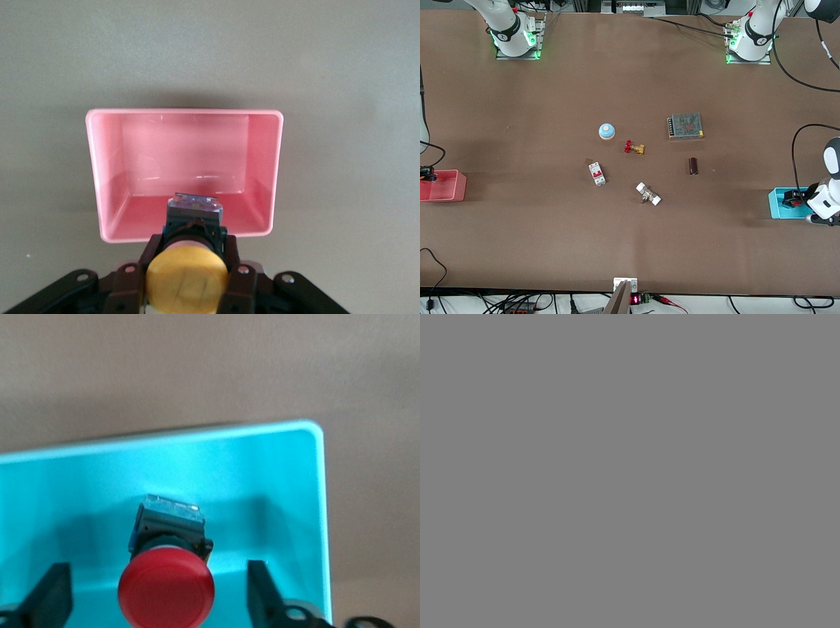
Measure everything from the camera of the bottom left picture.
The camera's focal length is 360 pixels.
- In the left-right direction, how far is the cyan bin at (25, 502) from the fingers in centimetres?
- left 6.8 centimetres
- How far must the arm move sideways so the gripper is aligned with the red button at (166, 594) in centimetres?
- right 0.4 centimetres
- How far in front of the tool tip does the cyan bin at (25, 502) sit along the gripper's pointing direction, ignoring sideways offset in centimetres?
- approx. 1.5 centimetres
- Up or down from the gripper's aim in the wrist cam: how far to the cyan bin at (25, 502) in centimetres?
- up 3.0 centimetres
